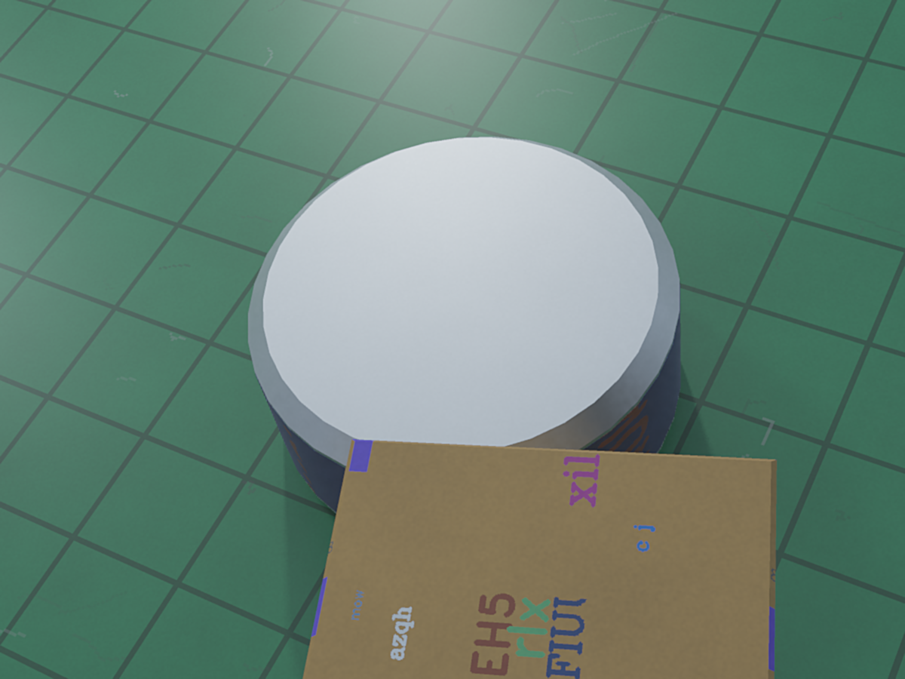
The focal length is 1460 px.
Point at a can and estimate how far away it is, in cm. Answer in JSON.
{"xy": [468, 308], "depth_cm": 27.9}
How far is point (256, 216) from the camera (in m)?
0.347
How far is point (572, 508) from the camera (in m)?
0.208
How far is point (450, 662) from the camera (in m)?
0.196
